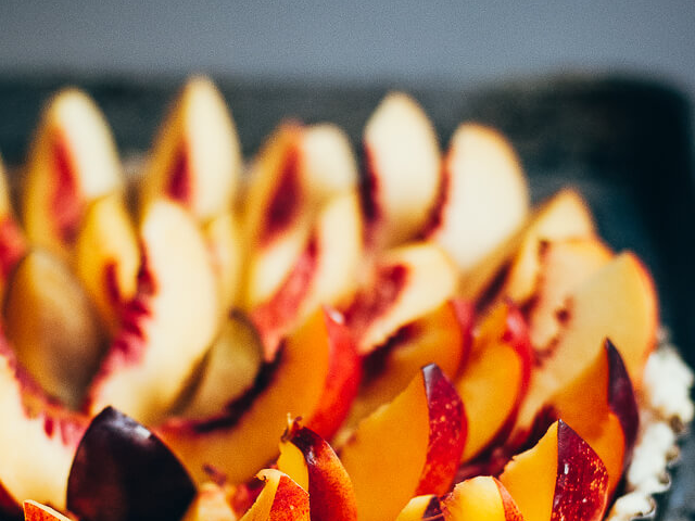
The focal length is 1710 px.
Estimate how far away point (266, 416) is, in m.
0.406
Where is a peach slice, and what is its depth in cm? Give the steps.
Location: (160, 320)
Opposite edges: (134, 418), (188, 213)
Size in the image = √((188 − 134)² + (418 − 213)²) = 212 px
Physical size ≈ 5.5 cm
Distance = focal length × physical size ÷ size in the image = 1710 × 5.5 ÷ 212 = 44.4 cm
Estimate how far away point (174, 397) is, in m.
0.439
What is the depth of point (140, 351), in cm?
43.5
